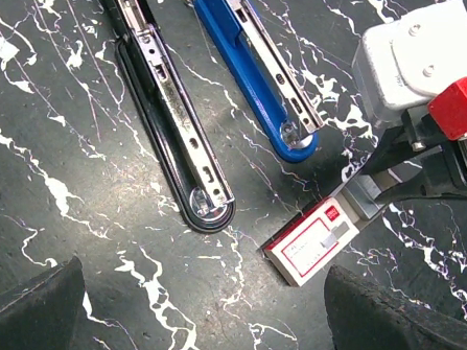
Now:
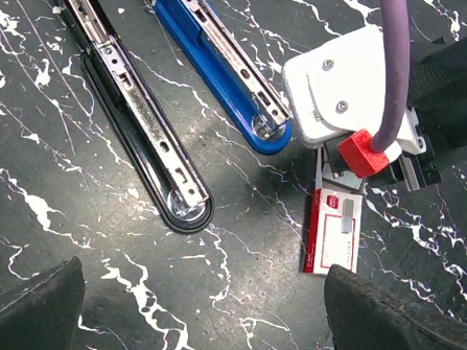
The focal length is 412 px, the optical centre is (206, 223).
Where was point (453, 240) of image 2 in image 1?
[463, 266]
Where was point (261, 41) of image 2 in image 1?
[296, 48]
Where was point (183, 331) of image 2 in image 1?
[192, 331]
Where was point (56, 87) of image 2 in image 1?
[88, 70]
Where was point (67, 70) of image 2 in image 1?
[100, 55]
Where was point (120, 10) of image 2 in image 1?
[159, 0]
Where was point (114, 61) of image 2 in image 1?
[151, 51]
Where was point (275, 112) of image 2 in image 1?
[306, 120]
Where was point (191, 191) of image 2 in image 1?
[216, 191]
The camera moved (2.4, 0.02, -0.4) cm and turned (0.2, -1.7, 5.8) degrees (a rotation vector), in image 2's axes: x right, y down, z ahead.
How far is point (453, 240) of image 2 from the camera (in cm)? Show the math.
In image 1: (463, 266)
Lens distortion: small
With the camera's turn undone = (463, 266) rotated by (-0.2, 1.7, -5.8) degrees = (484, 241)
Disparity in x = 484 - 453 = 31 px
Pixels from centre = 484 - 206 = 278 px
Depth = (focal length * move right - pixels from centre * move ahead) / disparity = (412 * 2.4 - 278 * (-0.4)) / 31 = (988.8 - (-111.2)) / 31 = 1100 / 31 = 35.5 cm
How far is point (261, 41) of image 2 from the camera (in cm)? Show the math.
In image 1: (296, 48)
Lens distortion: small
With the camera's turn undone = (296, 48) rotated by (-0.2, 1.7, -5.8) degrees = (291, 40)
Disparity in x = 291 - 261 = 30 px
Pixels from centre = 291 - 206 = 85 px
Depth = (focal length * move right - pixels from centre * move ahead) / disparity = (412 * 2.4 - 85 * (-0.4)) / 30 = (988.8 - (-34)) / 30 = 1022.8 / 30 = 34.1 cm
